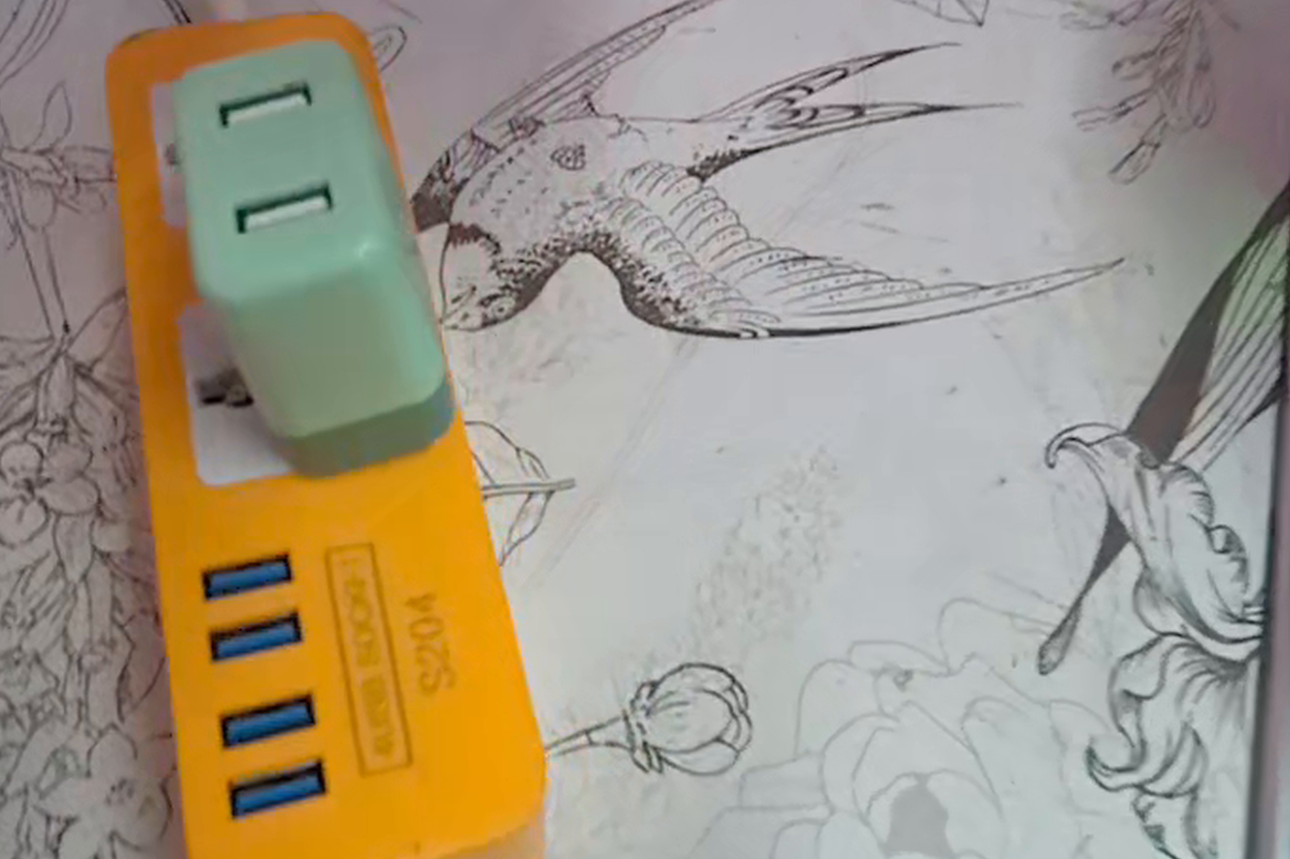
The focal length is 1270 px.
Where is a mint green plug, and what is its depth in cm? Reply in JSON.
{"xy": [291, 197], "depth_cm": 16.9}
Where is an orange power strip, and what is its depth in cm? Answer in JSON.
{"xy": [356, 716], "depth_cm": 18.1}
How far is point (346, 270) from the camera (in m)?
0.17
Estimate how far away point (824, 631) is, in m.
0.23
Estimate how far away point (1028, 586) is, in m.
0.24
